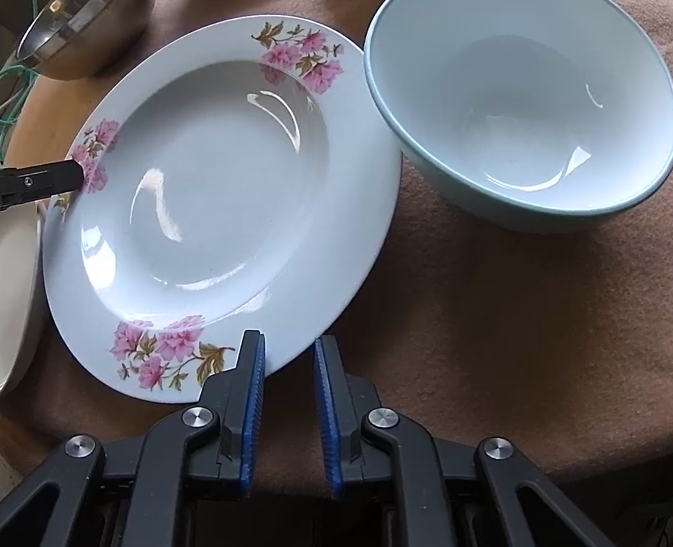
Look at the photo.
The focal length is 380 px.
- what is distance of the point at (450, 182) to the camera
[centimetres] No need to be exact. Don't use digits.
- Ten centimetres
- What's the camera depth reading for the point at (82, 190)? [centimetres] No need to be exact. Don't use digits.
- Eighteen centimetres
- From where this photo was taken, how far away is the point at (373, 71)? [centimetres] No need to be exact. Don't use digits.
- Ten centimetres
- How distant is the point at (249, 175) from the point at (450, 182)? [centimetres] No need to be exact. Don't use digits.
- Ten centimetres
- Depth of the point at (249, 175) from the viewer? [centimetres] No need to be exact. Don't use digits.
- Seventeen centimetres
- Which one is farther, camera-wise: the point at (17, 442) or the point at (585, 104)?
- The point at (17, 442)
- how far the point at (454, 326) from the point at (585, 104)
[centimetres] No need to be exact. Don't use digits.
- Ten centimetres
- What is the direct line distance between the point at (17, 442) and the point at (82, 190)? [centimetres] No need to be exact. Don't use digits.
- Twenty-two centimetres
